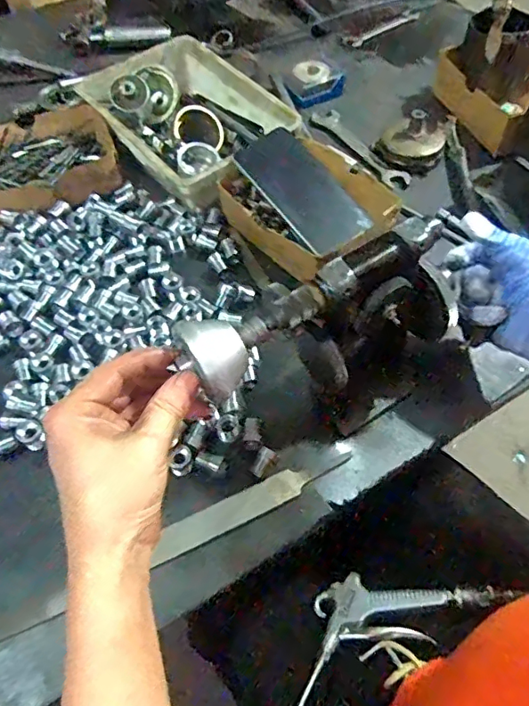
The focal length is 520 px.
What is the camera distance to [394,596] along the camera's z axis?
0.507 meters

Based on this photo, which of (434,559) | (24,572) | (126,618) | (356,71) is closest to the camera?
(126,618)

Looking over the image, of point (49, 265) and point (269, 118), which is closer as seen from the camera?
point (49, 265)

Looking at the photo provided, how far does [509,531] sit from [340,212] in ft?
1.255

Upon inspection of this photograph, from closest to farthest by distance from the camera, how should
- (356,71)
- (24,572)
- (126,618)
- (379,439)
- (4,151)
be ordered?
(126,618)
(24,572)
(379,439)
(4,151)
(356,71)

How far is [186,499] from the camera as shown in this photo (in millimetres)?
429

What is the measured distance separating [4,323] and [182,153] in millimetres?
271

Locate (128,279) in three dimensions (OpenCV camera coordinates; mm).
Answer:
(-143, -77, 552)

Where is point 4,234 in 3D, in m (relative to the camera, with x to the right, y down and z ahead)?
(-0.284, -0.129, 0.575)

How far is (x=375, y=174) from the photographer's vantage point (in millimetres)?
646

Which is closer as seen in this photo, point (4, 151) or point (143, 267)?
point (143, 267)

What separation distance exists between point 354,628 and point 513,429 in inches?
30.45

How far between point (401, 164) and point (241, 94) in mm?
219

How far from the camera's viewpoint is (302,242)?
548 millimetres

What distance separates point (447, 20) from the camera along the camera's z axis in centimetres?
83.6

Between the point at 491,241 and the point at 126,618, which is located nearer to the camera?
the point at 126,618

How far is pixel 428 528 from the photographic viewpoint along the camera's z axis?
542 mm

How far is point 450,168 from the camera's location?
2.084 feet

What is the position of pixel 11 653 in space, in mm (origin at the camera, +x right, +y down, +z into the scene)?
(-185, 219, 383)

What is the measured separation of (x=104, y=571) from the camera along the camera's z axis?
0.256 m

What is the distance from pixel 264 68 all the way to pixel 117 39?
0.811ft

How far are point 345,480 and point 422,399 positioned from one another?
0.107 metres

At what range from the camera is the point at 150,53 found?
26.55 inches
